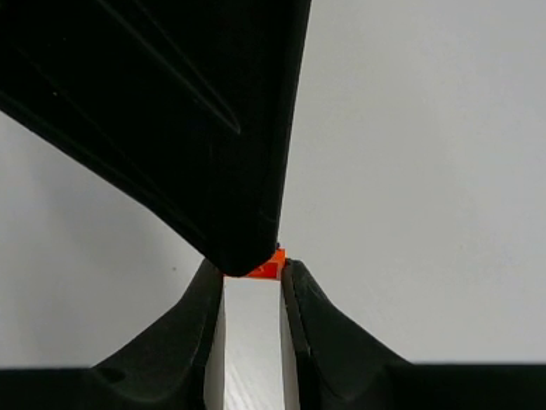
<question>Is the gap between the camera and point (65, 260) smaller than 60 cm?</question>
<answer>yes</answer>
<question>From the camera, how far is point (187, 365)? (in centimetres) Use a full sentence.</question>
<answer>The camera is separated from point (187, 365) by 8.0 cm.</answer>
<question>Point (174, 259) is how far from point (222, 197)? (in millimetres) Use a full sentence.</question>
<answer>The actual distance between point (222, 197) and point (174, 259) is close to 238 mm.</answer>
